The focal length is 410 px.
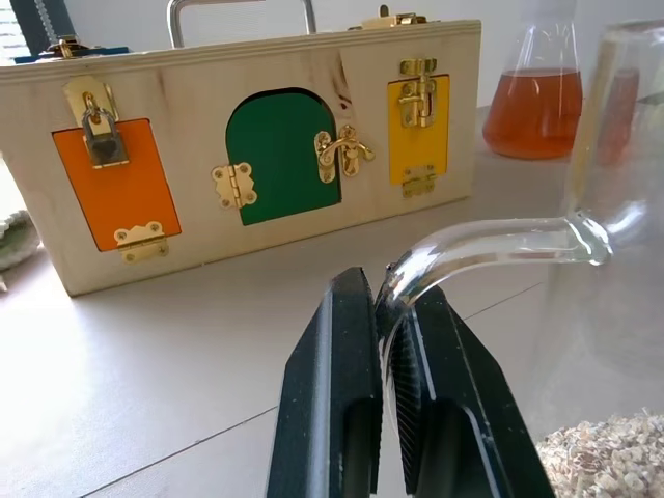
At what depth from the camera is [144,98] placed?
0.211 metres

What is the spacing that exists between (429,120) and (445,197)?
0.063m

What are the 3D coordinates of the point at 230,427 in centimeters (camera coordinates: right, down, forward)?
(-3.8, 6.7, 15.6)

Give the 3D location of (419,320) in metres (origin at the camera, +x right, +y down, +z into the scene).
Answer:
(0.016, 0.012, 0.072)

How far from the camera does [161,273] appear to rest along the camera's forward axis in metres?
0.252

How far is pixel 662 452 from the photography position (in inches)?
4.74

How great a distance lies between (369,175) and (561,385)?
6.88 inches

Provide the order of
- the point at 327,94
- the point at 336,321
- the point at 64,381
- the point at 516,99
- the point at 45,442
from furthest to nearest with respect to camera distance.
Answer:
the point at 516,99
the point at 327,94
the point at 64,381
the point at 45,442
the point at 336,321

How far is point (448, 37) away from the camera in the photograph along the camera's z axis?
0.260 metres

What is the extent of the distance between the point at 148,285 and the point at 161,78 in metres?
0.118

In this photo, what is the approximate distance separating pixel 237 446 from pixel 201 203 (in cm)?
14.5

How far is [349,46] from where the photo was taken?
23.9 centimetres

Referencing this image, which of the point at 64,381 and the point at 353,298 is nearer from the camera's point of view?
the point at 353,298

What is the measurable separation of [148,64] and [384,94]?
13.7 cm

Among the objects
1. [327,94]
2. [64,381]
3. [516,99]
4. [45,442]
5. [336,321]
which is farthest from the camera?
[516,99]

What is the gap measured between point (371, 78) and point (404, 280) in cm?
20.7

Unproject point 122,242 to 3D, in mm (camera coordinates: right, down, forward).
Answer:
(-121, -6, 237)

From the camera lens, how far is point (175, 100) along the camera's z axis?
21.7 cm

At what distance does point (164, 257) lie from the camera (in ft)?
0.815

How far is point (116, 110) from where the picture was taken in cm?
20.8

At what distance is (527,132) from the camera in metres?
0.375

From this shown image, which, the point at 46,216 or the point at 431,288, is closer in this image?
the point at 431,288
